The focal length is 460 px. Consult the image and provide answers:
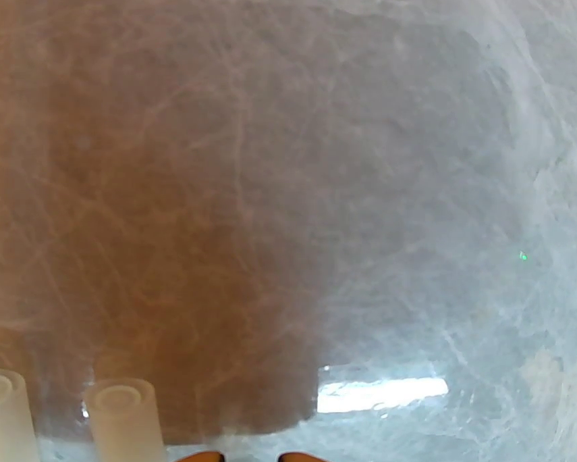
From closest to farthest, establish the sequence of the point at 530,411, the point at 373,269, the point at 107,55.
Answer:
the point at 107,55 < the point at 373,269 < the point at 530,411

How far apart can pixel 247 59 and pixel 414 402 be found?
0.089 metres

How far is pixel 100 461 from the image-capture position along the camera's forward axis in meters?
0.093

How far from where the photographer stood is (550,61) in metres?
0.093

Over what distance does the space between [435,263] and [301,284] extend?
0.103 feet

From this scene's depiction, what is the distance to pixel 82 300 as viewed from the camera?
0.084 meters

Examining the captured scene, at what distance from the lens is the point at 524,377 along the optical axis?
0.116 m

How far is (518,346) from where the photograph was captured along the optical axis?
0.366 ft

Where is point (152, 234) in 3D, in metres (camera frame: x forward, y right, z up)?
(0.084, -0.026, -0.001)

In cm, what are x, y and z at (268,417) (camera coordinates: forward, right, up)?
(9.9, -0.4, -4.3)

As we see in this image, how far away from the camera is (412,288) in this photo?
98mm

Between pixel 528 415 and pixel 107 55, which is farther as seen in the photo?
pixel 528 415

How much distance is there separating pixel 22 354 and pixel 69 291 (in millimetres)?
20

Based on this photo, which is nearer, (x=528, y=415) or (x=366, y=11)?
(x=366, y=11)

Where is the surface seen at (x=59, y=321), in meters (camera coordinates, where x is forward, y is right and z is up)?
(0.084, -0.047, -0.019)

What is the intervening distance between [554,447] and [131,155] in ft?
0.558

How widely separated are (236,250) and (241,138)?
0.021 meters

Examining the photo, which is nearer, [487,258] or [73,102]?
[73,102]

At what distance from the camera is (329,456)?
10.7cm

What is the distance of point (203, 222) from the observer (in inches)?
3.36

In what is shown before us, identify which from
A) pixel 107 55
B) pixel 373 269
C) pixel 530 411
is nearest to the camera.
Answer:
pixel 107 55

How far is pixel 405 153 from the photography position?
9.1 centimetres

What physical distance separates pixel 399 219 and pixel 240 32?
1.93 inches
